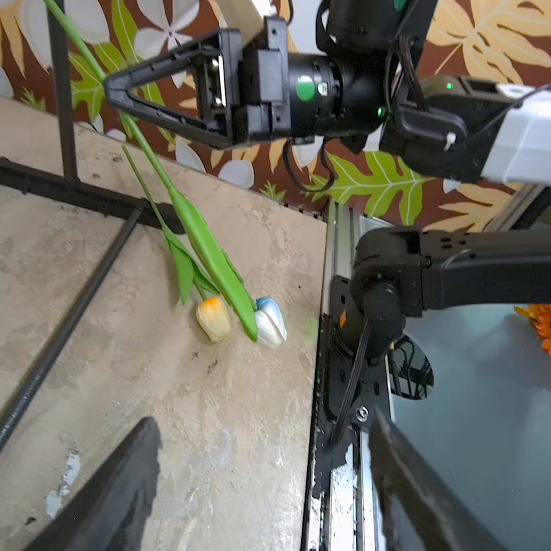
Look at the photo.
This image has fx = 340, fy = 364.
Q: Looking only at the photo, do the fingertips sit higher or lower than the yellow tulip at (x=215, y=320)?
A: In the photo, the fingertips appear lower than the yellow tulip at (x=215, y=320).
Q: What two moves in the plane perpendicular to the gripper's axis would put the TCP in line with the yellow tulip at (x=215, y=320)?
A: Go 5.7cm left and 14.4cm down.
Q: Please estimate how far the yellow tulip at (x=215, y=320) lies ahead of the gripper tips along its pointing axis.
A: It's 22.7cm.
